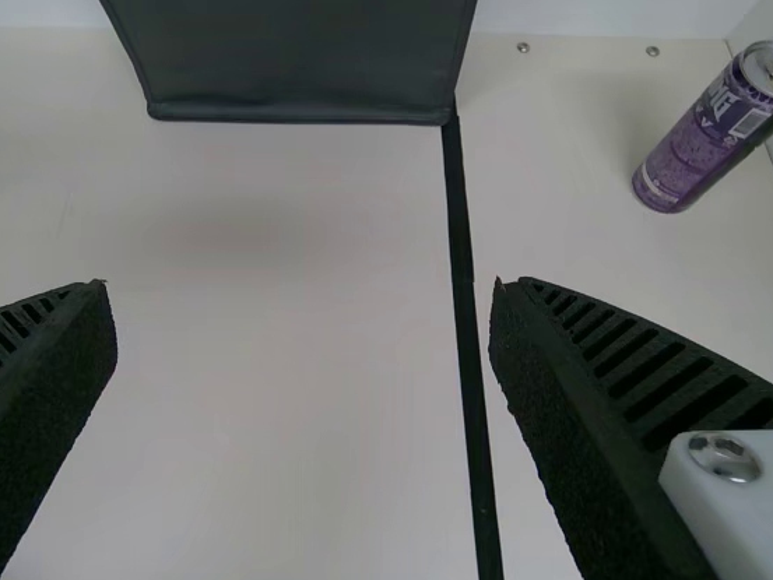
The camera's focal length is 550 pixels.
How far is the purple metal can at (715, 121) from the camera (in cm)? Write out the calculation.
Actual span ≈ 5.4 cm
Edge pixels: (694, 103), (749, 152)
Span in pixels = √((749 - 694)² + (152 - 103)²) = 74 px
Distance = focal length · actual span / span in pixels = 550 · 5.4 / 74 = 40.1 cm
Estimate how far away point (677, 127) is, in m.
0.44
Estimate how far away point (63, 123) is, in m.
0.53
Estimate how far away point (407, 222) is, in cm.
49.1
